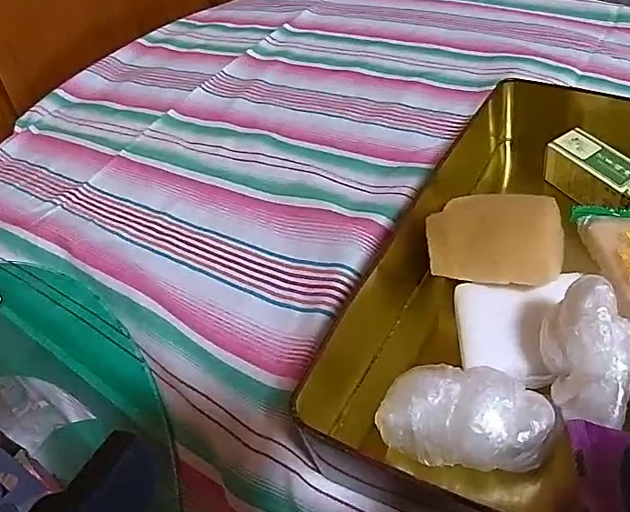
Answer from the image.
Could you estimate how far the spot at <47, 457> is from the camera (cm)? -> 27.9 cm
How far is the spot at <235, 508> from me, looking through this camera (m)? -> 0.237 m
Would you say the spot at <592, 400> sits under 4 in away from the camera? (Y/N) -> N
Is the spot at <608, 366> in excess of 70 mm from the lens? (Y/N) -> Y
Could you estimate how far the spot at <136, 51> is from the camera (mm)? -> 616 mm
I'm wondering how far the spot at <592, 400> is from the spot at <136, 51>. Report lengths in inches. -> 24.2 in
